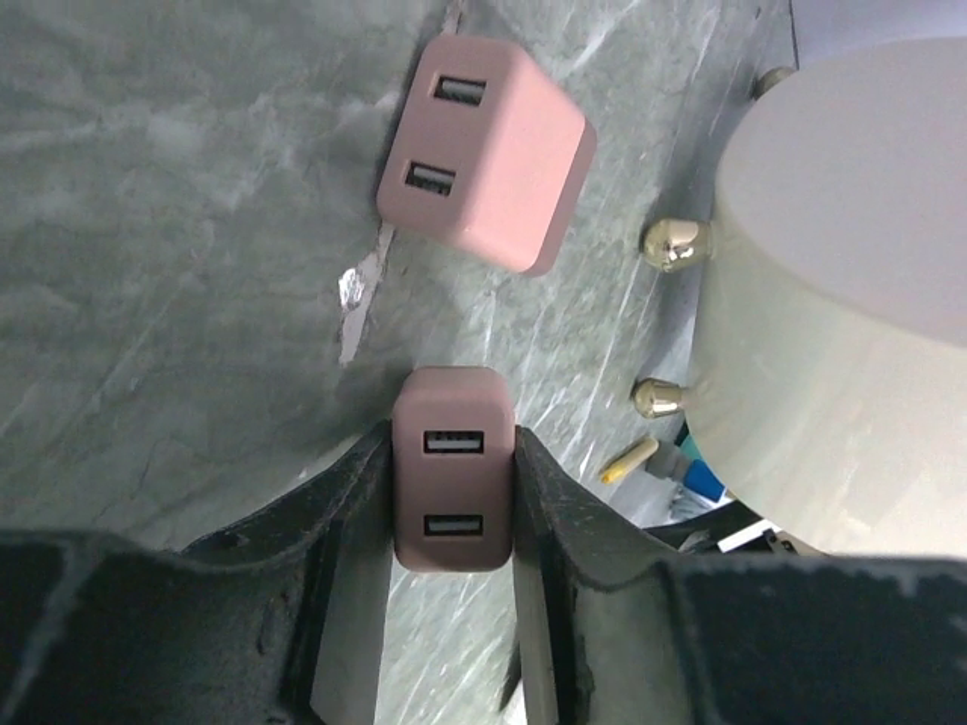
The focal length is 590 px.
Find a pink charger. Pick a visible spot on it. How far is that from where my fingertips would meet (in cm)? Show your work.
Where the fingertips would meet: at (487, 441), depth ≈ 14.9 cm
Pink charger: at (451, 491), depth ≈ 13.5 cm
Ahead = object depth - fingertip depth = 13.5 - 14.9 = -1.4 cm
Right of the fingertips ≈ -0.8 cm
Down from the fingertips ≈ 1.0 cm
Total distance = sqrt(ahead^2 + right^2 + down^2) = sqrt((-1.4)^2 + (-0.8)^2 + 1.0^2) = 1.9 cm
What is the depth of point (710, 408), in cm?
32.7
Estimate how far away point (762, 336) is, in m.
0.254
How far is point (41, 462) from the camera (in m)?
0.091
